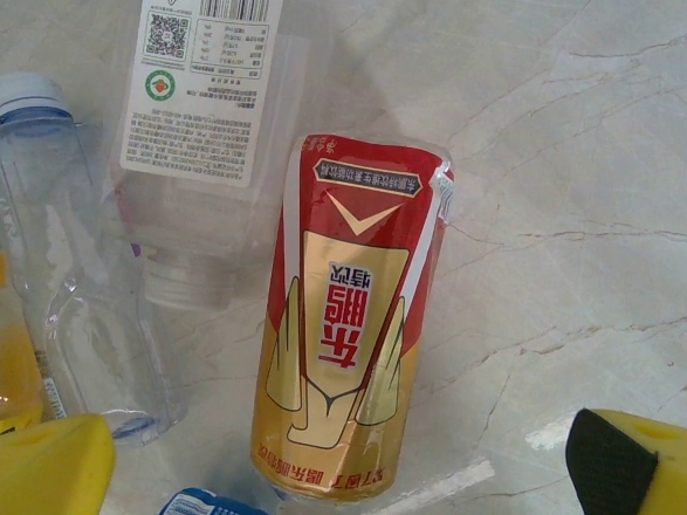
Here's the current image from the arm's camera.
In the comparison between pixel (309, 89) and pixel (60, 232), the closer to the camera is pixel (60, 232).
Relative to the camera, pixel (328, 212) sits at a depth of 0.17 m.
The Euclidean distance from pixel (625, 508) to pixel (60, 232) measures 0.22 m.
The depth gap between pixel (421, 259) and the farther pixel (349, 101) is 0.06 m.
